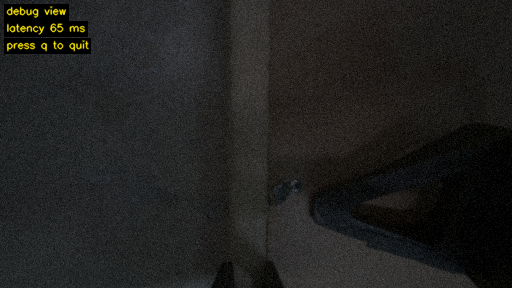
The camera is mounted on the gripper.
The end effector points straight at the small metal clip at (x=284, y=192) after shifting 2.0 centimetres right and 3.0 centimetres up.
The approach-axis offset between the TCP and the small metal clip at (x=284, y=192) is 1.9 centimetres.
